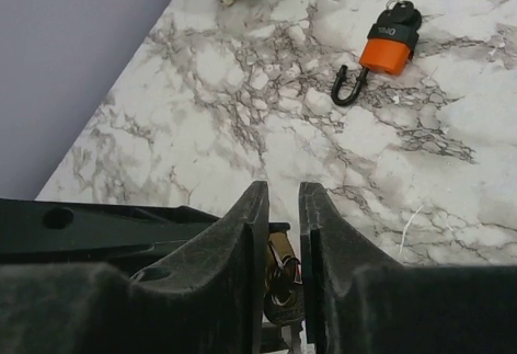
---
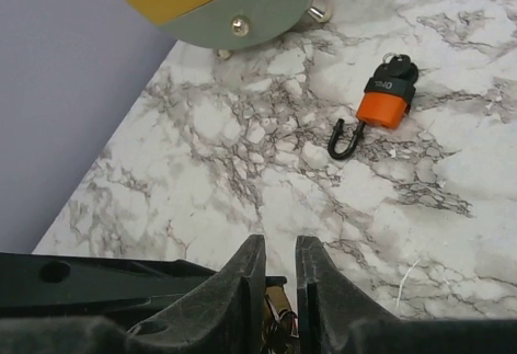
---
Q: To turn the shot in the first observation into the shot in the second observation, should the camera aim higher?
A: Yes
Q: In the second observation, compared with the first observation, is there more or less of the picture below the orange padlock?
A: Less
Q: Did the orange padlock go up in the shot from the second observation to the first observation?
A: Yes
